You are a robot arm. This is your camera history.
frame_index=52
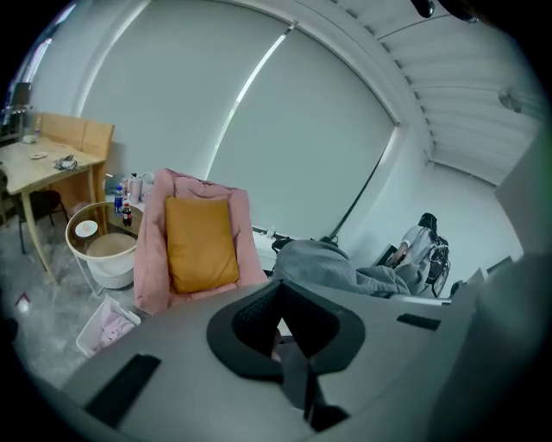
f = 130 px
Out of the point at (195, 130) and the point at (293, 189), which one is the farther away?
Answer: The point at (293, 189)
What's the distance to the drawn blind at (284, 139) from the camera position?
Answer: 104.8 cm
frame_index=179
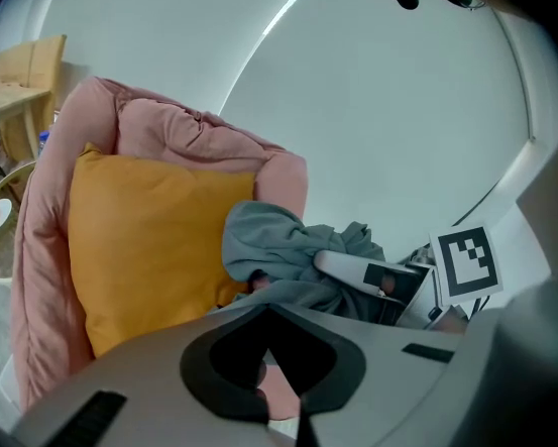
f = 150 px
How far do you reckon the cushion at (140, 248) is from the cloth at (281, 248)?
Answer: 21.2 cm
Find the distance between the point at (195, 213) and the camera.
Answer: 24.4 cm
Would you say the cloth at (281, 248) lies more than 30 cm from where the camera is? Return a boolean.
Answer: False
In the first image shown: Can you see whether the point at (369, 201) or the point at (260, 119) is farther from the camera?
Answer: The point at (369, 201)
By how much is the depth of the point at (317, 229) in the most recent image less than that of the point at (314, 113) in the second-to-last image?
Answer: 78.4 cm
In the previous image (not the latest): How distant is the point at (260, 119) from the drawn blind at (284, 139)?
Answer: 26.9 cm
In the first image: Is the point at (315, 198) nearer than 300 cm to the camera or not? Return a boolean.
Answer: True
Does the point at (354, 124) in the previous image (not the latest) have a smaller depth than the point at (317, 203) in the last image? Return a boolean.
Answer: False
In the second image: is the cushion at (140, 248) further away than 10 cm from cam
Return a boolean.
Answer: True
